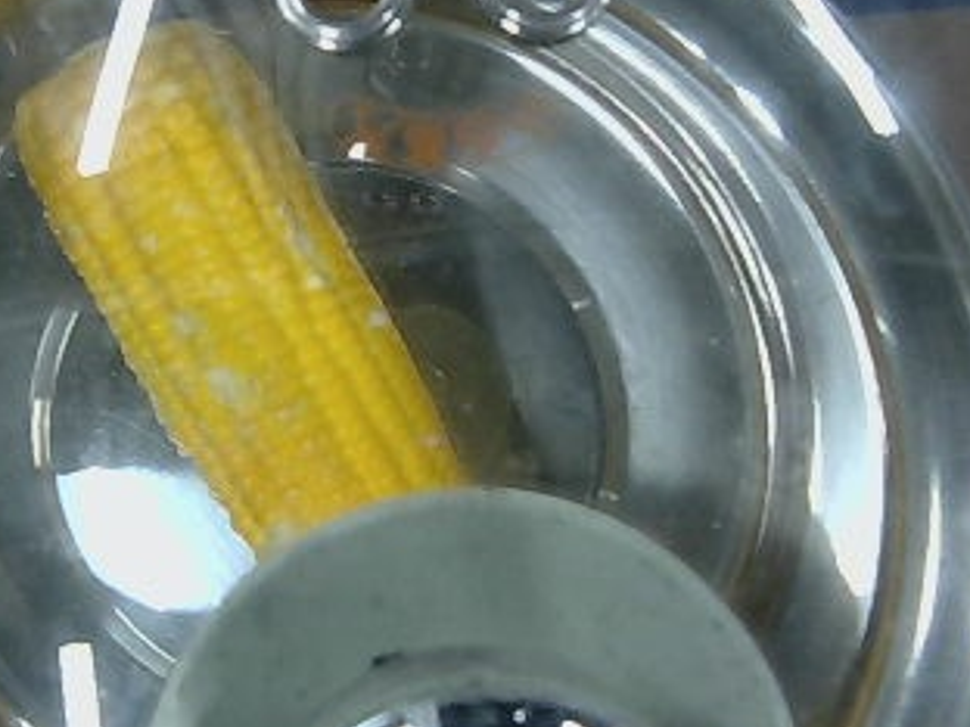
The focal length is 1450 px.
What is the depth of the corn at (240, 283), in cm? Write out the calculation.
Real size ≈ 4.6 cm
Endpoints: (122, 349), (340, 229)
Size in the image = √((340 − 122)² + (349 − 229)²) = 249 px
Distance = focal length × real size / size in the image = 1450 × 4.6 / 249 = 26.8 cm
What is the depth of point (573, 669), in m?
0.15
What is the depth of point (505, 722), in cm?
13.3
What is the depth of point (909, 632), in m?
0.24
